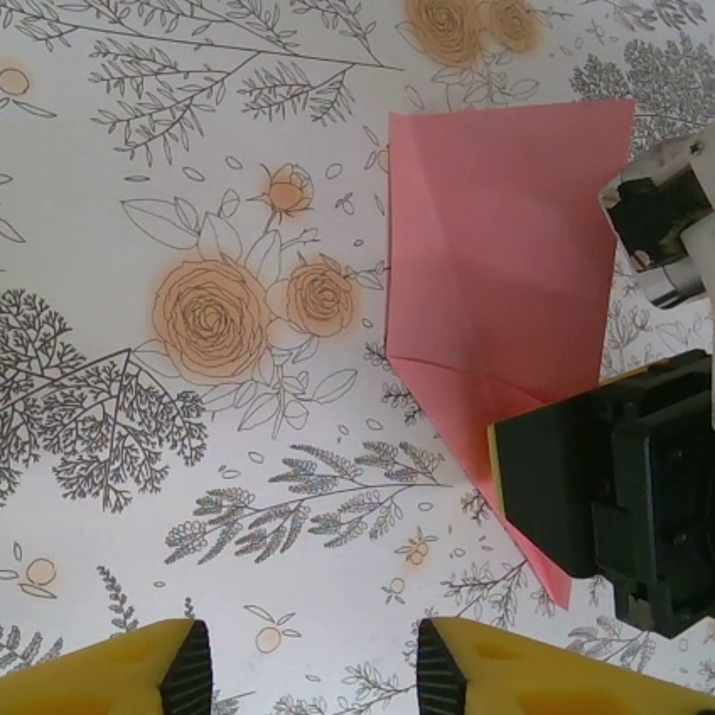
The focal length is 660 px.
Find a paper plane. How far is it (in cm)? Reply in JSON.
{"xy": [489, 253], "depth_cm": 25.9}
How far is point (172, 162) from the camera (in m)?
0.21
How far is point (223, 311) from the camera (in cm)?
21.3
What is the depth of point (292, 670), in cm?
21.2
